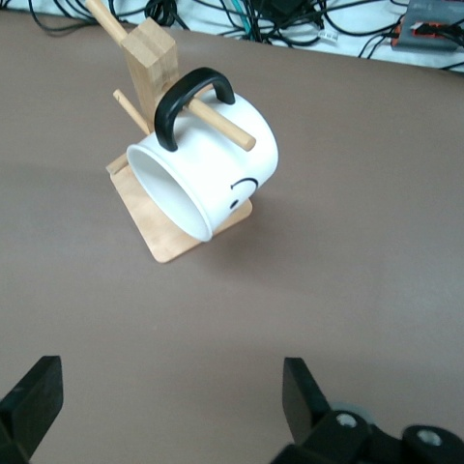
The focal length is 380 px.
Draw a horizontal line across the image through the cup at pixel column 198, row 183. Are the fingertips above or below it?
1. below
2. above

1.

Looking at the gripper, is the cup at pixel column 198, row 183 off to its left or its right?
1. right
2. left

1.

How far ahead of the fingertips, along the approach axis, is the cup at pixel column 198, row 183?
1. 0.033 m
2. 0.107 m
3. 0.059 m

2.

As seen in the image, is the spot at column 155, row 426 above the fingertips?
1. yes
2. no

2.

